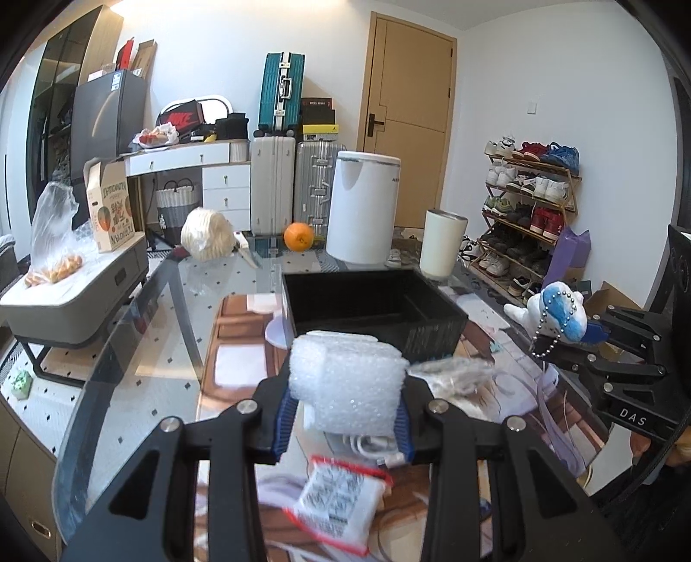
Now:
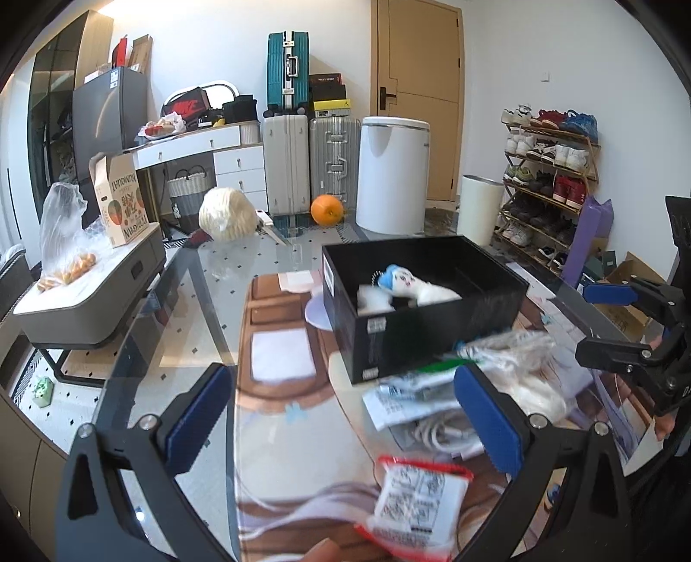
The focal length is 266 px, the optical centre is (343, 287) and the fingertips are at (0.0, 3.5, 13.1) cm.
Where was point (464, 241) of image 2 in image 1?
[416, 275]
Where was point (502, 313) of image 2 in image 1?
[440, 341]
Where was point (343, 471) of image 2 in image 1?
[282, 466]
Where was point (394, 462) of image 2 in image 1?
[323, 461]
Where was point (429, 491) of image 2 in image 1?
[348, 487]
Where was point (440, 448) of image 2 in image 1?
[364, 454]
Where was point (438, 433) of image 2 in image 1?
[365, 442]
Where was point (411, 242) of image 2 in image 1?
[362, 274]
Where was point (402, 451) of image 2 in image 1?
[333, 453]
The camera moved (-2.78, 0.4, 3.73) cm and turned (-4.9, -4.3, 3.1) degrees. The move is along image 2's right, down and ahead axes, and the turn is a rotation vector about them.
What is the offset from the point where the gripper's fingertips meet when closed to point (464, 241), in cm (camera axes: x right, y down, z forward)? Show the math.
In image 1: (416, 275)
Lens distortion: too large to triangulate
Estimated depth ≈ 29.3 cm
Right of the camera ≈ 14.6 cm
Down from the camera ≈ -5.5 cm
From the fingertips = (right, down, depth) - fingertips = (14.6, -5.5, 29.3) - (0.0, 3.5, 13.1) = (14.6, -9.0, 16.2) cm
Would closing now pinch that exact spot? no
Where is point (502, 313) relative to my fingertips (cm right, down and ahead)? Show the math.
In image 1: (440, 341)
Lens distortion: too large to triangulate
Estimated depth ≈ 21.9 cm
Right of the camera ≈ 15.0 cm
Down from the camera ≈ 2.4 cm
From the fingertips = (right, down, depth) - fingertips = (15.0, 2.4, 21.9) - (0.0, 3.5, 13.1) = (15.0, -1.1, 8.8) cm
Would closing now pinch that exact spot? no
